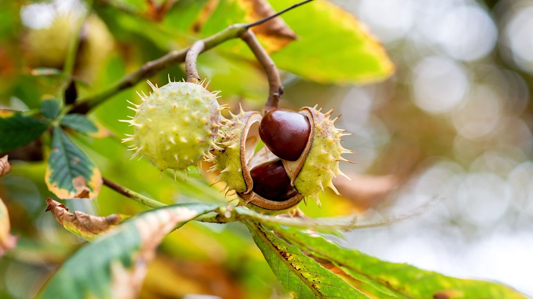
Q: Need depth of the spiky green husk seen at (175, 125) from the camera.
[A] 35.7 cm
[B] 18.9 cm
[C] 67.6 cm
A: A
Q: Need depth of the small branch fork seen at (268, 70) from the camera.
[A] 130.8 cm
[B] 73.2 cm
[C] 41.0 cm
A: C
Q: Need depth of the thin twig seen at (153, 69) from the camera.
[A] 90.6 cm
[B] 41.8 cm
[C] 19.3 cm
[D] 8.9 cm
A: B
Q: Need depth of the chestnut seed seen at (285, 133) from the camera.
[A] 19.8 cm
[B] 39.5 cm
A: B
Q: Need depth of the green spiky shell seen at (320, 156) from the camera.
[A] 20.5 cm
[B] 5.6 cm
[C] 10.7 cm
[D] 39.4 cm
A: D
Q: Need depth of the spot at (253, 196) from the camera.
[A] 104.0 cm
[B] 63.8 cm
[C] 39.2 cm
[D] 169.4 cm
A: C
